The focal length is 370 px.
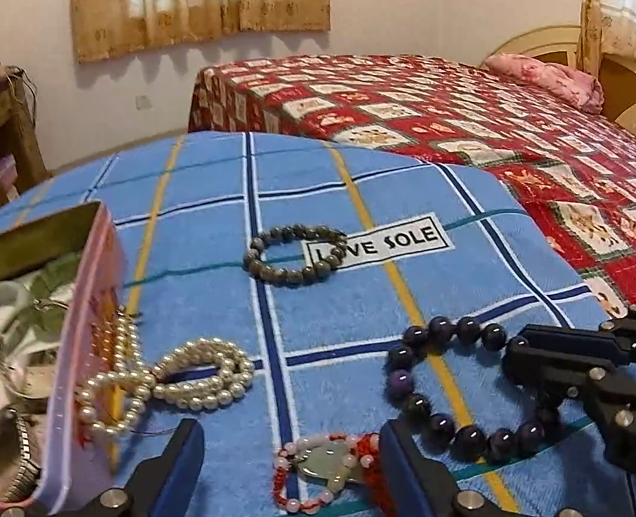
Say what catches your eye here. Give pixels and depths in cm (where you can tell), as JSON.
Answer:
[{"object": "pink tin", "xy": [65, 418], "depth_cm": 9.7}, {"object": "dull grey-green bead bracelet", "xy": [295, 255]}, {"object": "red cord bracelet", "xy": [322, 473]}]

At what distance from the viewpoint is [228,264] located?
0.225m

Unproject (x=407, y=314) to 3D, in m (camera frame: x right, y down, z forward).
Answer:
(0.049, 0.029, 0.193)

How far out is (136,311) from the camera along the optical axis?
19.4 cm

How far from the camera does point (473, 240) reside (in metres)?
0.232

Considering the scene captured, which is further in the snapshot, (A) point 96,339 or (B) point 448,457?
(A) point 96,339

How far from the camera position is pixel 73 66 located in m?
1.519

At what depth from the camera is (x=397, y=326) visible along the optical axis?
0.187 m

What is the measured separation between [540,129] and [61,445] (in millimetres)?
922

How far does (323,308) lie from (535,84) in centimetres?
191.7

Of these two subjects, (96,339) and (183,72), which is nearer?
(96,339)

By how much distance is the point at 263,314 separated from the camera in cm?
19.4

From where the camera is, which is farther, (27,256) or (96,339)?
(27,256)

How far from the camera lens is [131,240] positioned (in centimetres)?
24.7

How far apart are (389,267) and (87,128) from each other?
7.363 feet

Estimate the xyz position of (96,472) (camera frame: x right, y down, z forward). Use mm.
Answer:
(-85, 78, 103)

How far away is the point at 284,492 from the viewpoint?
0.115 meters

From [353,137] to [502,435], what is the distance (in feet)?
1.378
